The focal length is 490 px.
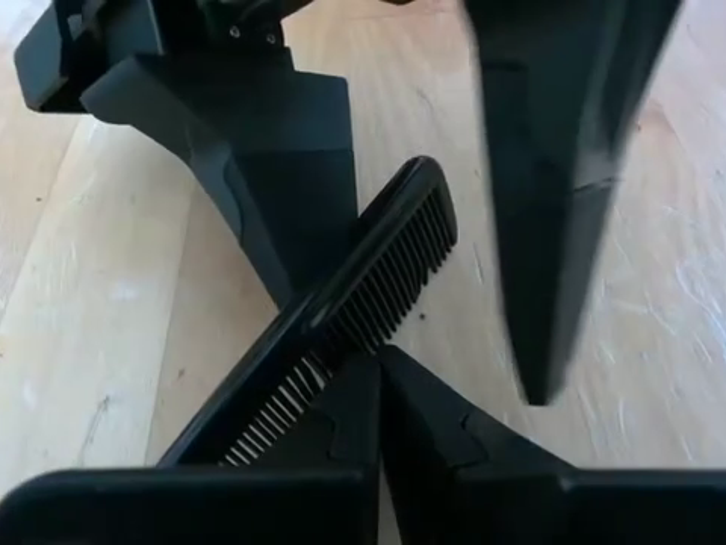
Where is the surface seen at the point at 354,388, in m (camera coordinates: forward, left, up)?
(0.083, 0.002, -0.020)

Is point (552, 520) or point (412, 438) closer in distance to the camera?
point (552, 520)

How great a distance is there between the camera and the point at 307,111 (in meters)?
0.10

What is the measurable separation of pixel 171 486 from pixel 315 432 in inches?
1.35

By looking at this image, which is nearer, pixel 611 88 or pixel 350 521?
pixel 350 521

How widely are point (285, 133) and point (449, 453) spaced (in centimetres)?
6.1

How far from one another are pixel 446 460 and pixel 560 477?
0.03m

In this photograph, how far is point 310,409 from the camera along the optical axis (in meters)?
0.07

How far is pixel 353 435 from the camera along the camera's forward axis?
67mm

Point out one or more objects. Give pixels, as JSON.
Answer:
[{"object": "black comb", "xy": [347, 309]}]

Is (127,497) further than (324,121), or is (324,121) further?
(324,121)

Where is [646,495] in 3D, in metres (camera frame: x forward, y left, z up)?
(0.037, -0.021, -0.016)

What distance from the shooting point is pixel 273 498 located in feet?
0.12

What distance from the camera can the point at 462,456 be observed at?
0.06 metres

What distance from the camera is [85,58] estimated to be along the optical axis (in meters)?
0.12

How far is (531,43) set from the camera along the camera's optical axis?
5.7 cm

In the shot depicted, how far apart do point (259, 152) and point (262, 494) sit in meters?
0.07

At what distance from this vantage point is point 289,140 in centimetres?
9.0
